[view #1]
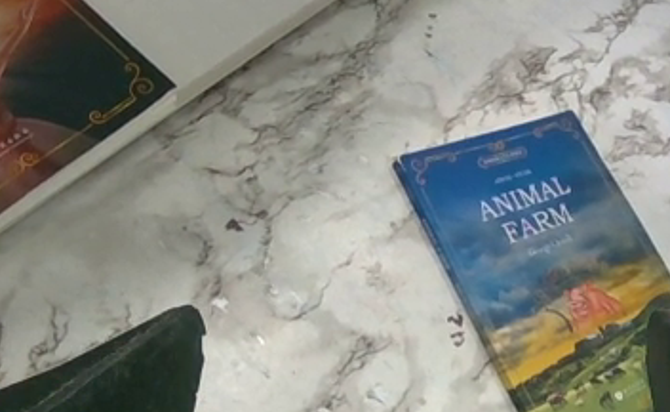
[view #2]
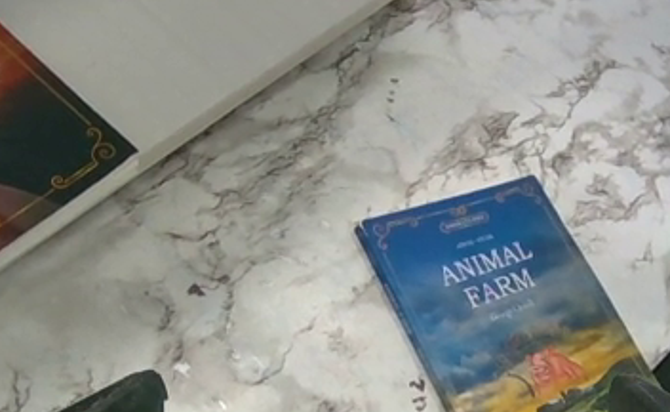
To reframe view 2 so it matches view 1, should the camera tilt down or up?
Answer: down
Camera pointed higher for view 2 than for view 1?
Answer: yes
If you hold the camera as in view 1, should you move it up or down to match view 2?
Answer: up
